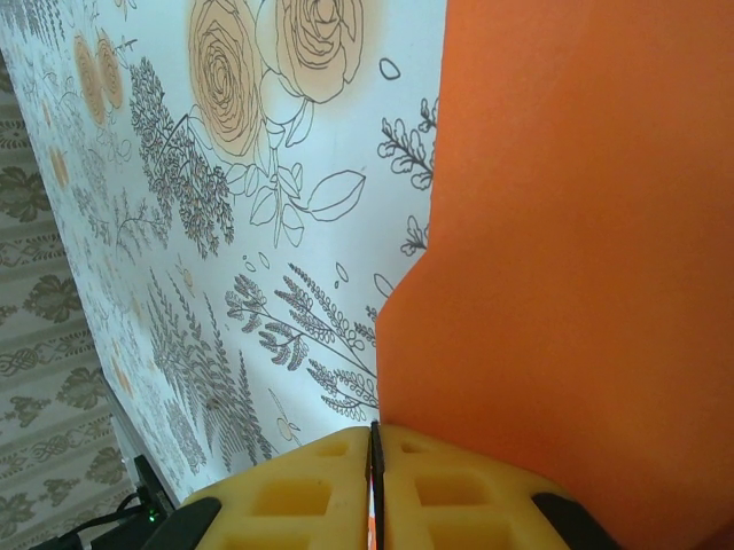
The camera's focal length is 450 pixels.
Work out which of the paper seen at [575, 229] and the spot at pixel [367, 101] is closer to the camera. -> paper seen at [575, 229]
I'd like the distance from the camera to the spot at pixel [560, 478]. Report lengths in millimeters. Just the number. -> 65
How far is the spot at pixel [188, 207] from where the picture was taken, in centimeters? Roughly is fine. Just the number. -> 15
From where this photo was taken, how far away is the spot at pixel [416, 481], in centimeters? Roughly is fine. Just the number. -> 7
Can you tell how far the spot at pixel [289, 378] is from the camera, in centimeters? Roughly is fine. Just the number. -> 13
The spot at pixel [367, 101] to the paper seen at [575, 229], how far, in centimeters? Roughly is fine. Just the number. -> 4
